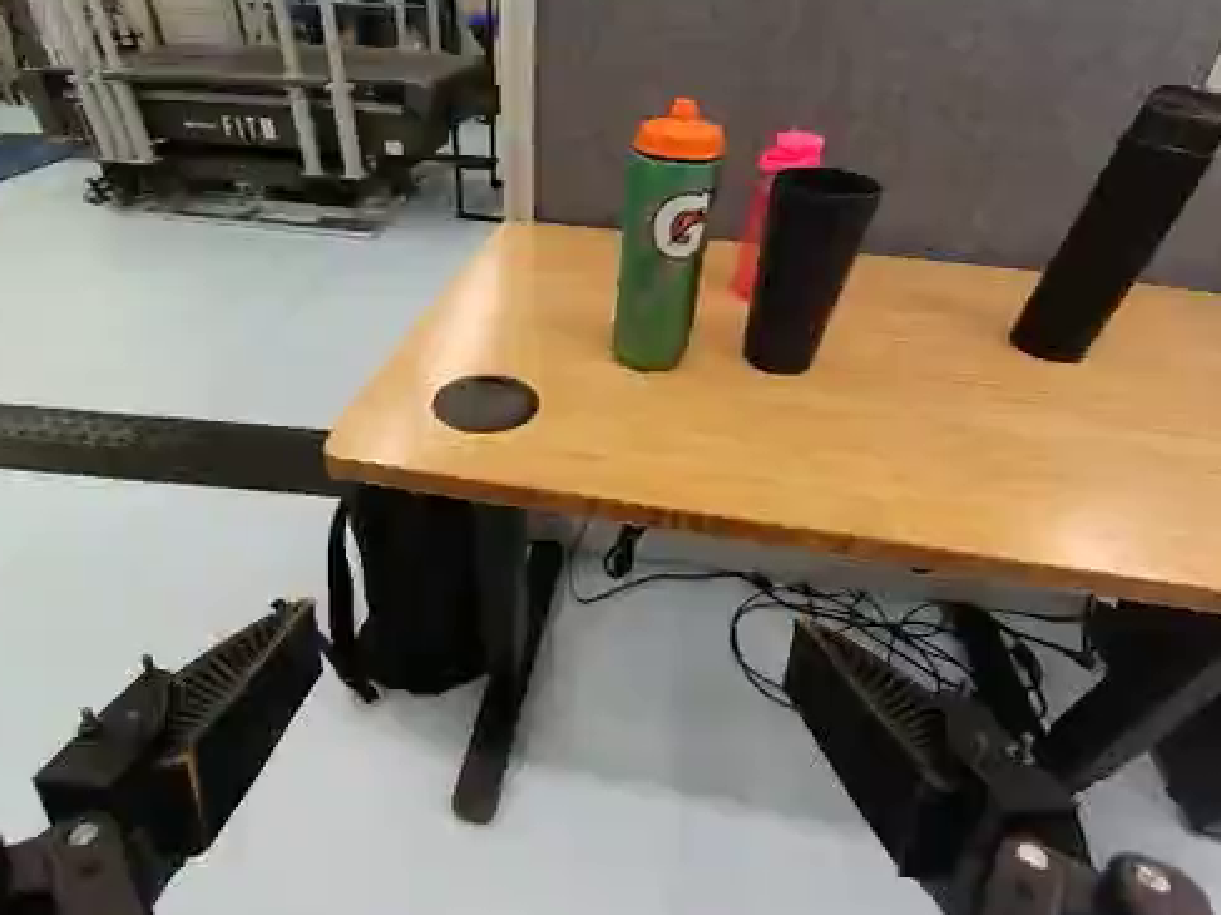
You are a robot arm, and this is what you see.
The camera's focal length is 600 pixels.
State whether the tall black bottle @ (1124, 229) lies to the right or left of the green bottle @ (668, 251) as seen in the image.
right
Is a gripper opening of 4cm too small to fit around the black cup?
yes
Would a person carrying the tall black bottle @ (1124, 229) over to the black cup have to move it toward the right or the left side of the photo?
left
